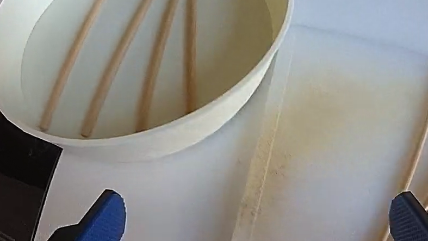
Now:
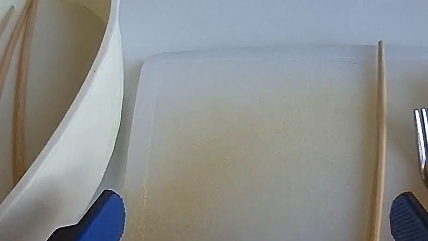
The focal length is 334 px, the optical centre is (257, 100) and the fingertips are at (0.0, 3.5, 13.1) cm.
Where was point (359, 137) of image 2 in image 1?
[414, 116]
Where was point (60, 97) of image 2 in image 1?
[228, 44]
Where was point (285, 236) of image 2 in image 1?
[357, 163]
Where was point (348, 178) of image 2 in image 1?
[402, 139]
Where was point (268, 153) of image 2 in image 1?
[358, 110]
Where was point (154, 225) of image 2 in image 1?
[281, 135]
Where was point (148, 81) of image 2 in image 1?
[288, 43]
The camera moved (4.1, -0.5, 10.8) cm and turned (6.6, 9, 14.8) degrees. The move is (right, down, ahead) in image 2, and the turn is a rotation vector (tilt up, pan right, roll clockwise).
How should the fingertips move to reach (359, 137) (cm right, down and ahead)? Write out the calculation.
Match in image 1: (414, 116)
Lens distortion: too large to triangulate
Depth by eye: about 19.4 cm
Right of the camera: about 6.1 cm
Down from the camera: about 2.3 cm
Offset = (right, down, depth) - fingertips = (6.1, 2.3, 19.4) - (0.0, 3.5, 13.1) = (6.1, -1.2, 6.3) cm
Would closing now pinch that exact spot? no
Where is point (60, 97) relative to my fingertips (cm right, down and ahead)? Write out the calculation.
Match in image 1: (228, 44)
Lens distortion: too large to triangulate
Depth by eye: about 19.0 cm
Right of the camera: about -12.8 cm
Down from the camera: about -0.2 cm
Offset = (right, down, depth) - fingertips = (-12.8, -0.2, 19.0) - (0.0, 3.5, 13.1) = (-12.8, -3.7, 5.9) cm
Would closing now pinch that exact spot? no
